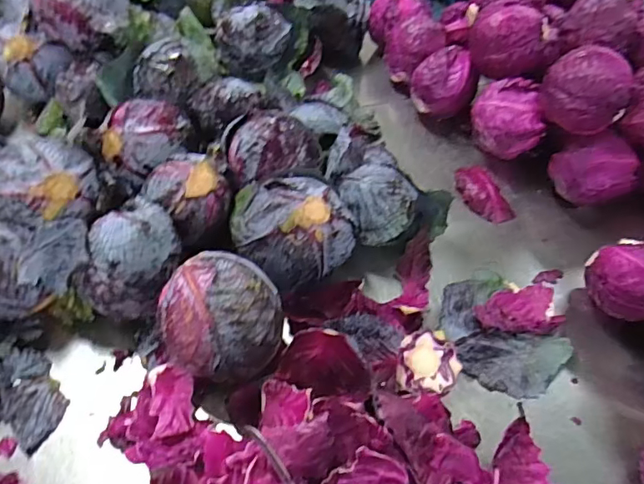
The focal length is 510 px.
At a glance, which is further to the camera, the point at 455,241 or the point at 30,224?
the point at 455,241

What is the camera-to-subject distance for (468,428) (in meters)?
0.527

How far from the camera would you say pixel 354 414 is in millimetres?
482

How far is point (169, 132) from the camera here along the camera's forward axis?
65.7 cm

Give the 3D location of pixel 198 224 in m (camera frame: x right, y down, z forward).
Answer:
(-0.147, -0.020, 0.602)

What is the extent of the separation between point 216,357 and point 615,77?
562 mm

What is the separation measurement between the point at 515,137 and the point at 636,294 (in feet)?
0.882

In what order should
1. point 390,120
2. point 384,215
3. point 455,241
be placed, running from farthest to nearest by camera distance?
1. point 390,120
2. point 455,241
3. point 384,215

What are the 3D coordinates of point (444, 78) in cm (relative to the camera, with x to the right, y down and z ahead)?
(18.4, -24.6, 76.4)

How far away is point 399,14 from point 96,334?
0.720m

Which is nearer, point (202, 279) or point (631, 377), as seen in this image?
point (202, 279)

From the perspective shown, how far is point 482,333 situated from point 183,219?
1.214 ft

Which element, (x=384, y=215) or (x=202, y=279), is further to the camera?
(x=384, y=215)

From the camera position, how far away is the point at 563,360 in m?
0.572

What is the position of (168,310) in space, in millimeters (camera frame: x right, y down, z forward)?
(-150, 66, 493)

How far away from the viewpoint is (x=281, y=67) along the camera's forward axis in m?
0.878

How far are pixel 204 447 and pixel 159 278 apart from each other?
184mm

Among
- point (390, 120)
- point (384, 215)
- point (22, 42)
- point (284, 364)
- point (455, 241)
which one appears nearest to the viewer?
point (284, 364)

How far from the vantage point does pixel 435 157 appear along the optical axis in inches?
30.65

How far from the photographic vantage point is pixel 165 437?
50.3 cm

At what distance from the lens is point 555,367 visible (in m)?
0.570

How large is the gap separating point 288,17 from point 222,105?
288 millimetres

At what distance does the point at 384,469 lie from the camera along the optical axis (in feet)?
1.518
